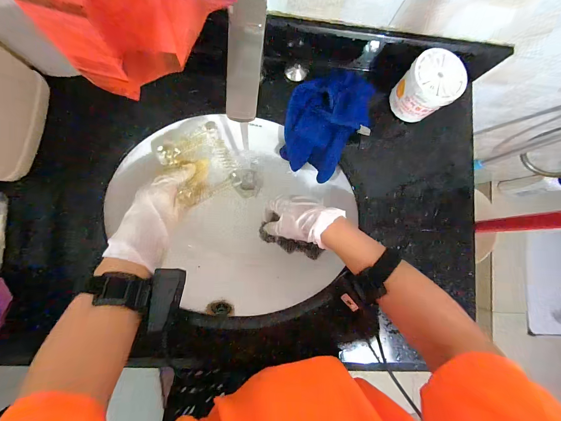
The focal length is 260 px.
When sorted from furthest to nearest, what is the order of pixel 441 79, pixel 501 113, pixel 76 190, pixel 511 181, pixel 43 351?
pixel 511 181 > pixel 501 113 > pixel 76 190 > pixel 441 79 > pixel 43 351

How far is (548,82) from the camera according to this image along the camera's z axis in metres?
0.506

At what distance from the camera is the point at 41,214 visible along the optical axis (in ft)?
1.267

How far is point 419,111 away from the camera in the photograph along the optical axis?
0.401m

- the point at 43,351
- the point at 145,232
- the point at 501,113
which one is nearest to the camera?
the point at 43,351

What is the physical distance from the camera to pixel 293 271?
0.485 meters

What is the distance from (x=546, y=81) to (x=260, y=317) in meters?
0.692

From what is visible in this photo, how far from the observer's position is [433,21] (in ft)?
1.187

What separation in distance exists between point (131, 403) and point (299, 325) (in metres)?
0.334

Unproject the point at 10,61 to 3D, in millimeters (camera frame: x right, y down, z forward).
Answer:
(-324, -178, 313)

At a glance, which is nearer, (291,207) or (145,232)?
(145,232)

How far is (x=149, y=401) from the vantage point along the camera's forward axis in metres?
0.460

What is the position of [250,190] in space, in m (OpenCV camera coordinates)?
(-0.062, -0.041, 0.531)

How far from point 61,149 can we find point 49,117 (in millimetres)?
46

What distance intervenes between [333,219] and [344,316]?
0.135 metres

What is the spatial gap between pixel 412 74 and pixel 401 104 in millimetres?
46

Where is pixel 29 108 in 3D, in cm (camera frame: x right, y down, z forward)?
(-33.4, -13.6, 34.6)

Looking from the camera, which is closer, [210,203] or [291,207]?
[291,207]

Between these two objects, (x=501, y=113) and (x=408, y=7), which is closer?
(x=408, y=7)

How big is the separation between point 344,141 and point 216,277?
32.0 cm

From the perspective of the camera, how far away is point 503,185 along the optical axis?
3.810 feet

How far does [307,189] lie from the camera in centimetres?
52.7

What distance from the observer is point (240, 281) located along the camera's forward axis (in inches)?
18.74
